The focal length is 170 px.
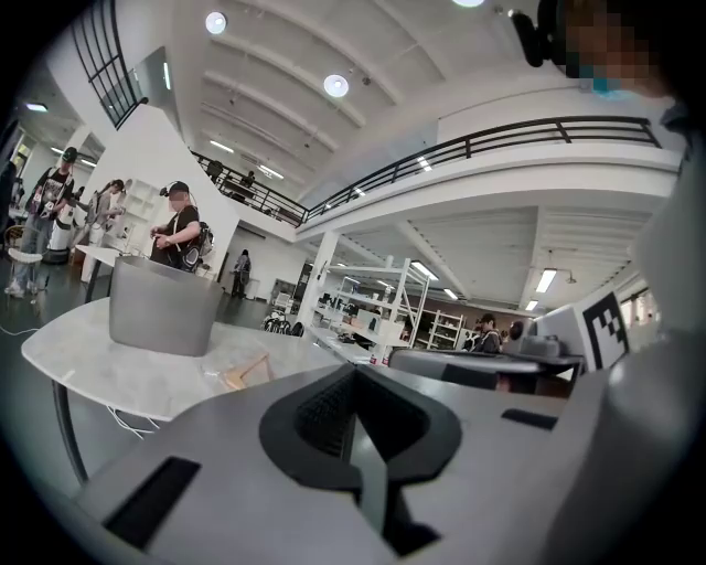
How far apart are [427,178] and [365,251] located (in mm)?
2884

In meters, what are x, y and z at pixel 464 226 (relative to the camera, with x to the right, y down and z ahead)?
(1.791, -0.867, 2.274)

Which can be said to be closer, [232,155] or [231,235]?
[231,235]

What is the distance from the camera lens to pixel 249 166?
6133mm

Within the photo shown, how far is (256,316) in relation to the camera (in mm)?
3835

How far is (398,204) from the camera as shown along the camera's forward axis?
6.938ft

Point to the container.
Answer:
(163, 306)

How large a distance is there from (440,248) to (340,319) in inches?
96.81

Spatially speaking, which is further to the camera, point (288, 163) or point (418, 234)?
point (288, 163)

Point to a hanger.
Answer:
(248, 370)

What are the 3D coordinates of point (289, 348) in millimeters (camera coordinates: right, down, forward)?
(-325, 351, 815)

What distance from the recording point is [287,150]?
537.4 cm

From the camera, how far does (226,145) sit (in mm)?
4945

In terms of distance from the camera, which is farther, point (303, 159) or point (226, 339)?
point (303, 159)

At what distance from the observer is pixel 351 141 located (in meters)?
4.696

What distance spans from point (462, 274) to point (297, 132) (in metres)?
7.153

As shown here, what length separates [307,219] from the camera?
5.530 metres

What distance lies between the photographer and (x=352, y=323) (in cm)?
225.4

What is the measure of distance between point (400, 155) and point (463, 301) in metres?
5.476
